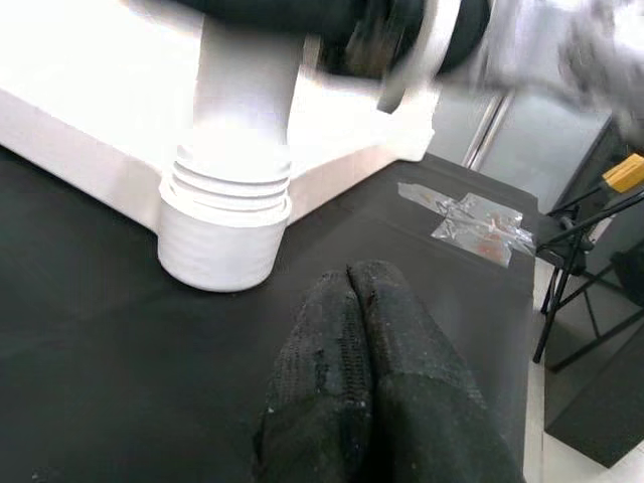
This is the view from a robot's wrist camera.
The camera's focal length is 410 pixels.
Work out how far the surface at (192, 453) is from the camera's viewpoint. Round it. Say it as you would aloud.
Fourteen centimetres.
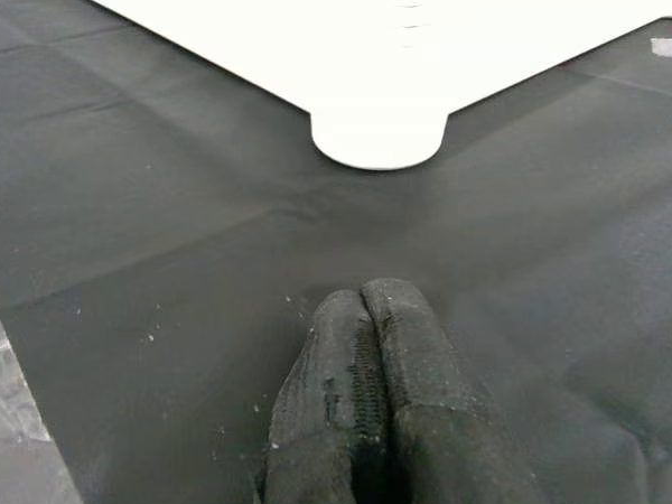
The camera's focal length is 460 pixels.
Work out how far the surface at (182, 171) is from the camera's viewpoint. Round it. Say it as you would aloud.
Eighteen centimetres.
